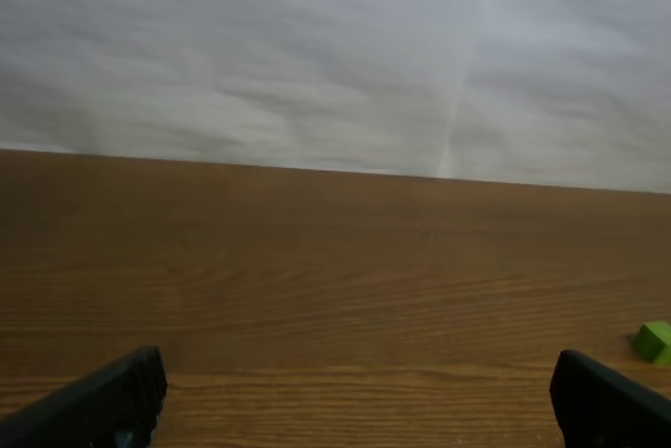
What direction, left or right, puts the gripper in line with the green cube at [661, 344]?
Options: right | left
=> right
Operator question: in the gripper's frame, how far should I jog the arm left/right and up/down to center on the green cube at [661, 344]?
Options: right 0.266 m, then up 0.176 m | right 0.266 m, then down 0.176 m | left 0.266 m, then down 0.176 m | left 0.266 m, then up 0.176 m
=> right 0.266 m, then down 0.176 m
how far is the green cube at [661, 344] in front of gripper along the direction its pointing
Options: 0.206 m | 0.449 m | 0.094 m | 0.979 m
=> 0.206 m
